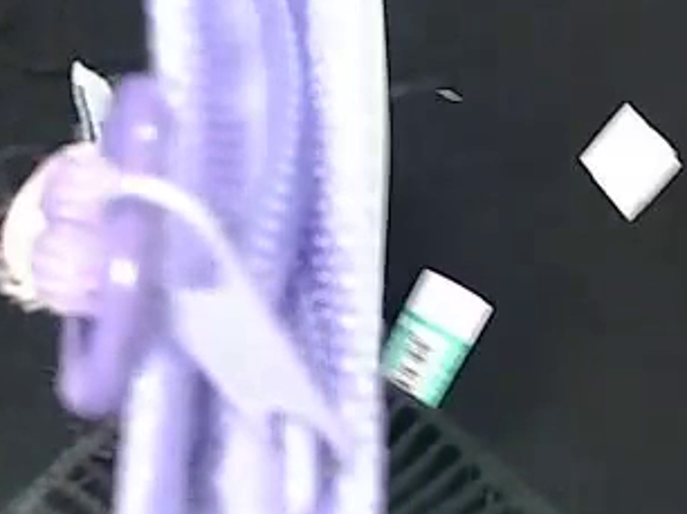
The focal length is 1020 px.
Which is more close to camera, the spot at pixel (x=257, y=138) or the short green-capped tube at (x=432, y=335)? spot at pixel (x=257, y=138)
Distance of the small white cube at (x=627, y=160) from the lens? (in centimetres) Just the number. 31.1
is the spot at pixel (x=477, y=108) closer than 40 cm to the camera Yes.
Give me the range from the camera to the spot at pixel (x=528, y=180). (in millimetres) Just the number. 307
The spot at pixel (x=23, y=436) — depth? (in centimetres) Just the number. 28.8
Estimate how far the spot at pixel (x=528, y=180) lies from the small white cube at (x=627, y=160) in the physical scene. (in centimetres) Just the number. 3.2
